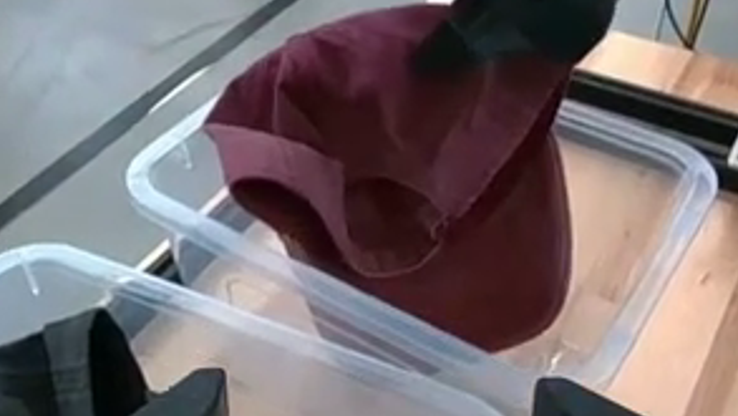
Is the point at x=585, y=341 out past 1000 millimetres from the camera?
no

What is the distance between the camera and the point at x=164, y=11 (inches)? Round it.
107 inches or so.

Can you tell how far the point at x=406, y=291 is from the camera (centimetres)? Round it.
Estimated at 40 centimetres.

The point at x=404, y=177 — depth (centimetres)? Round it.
It's roughly 42 centimetres from the lens.

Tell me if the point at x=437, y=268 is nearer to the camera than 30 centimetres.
no

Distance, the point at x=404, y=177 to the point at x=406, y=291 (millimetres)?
About 58 millimetres.

